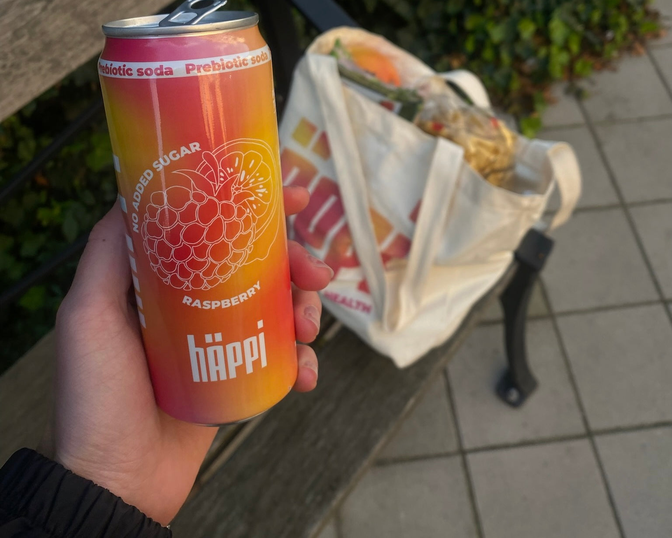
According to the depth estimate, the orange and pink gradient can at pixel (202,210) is 0.303 metres from the camera.
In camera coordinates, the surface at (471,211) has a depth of 0.413 metres.
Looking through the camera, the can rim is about 0.290 metres away.
